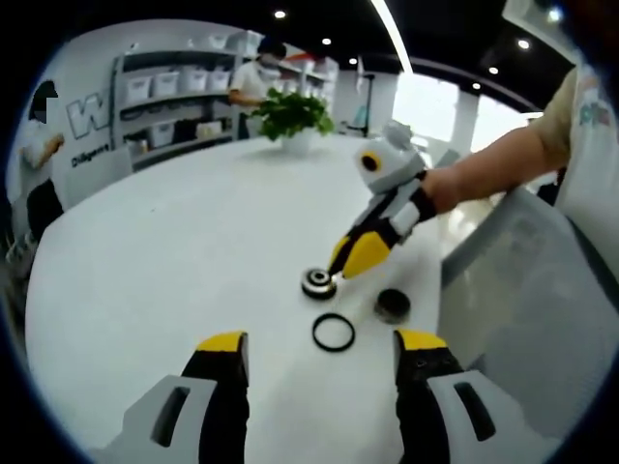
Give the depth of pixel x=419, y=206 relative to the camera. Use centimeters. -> Roughly 19.9 centimeters from the viewpoint.
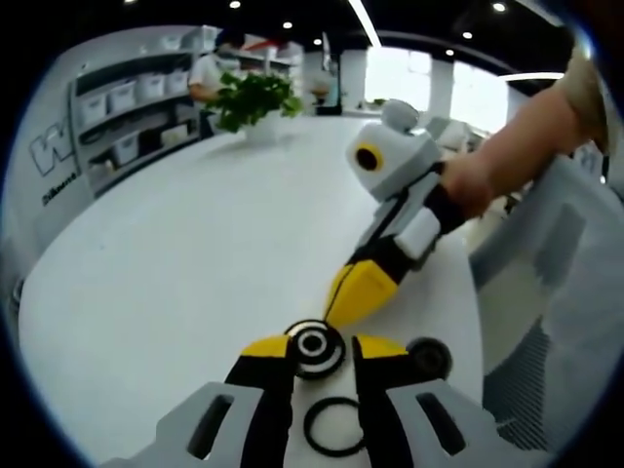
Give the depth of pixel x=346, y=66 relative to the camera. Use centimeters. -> Roughly 353.4 centimeters from the viewpoint.
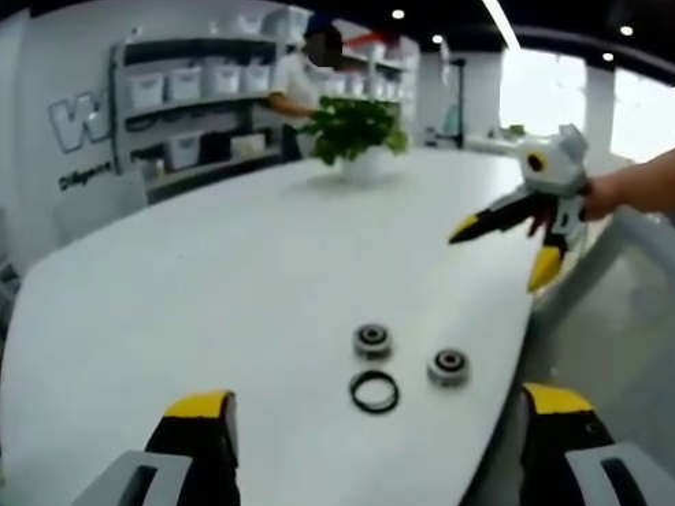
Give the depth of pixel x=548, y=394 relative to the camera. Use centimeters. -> Roughly 7.8 centimeters from the viewpoint.
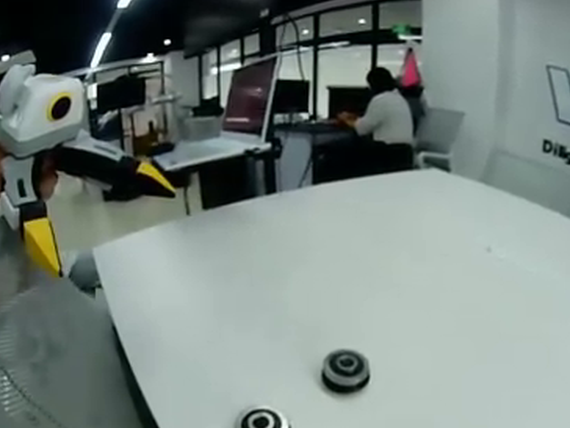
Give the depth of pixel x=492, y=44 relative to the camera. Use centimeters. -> Roughly 178.6 centimeters from the viewpoint.
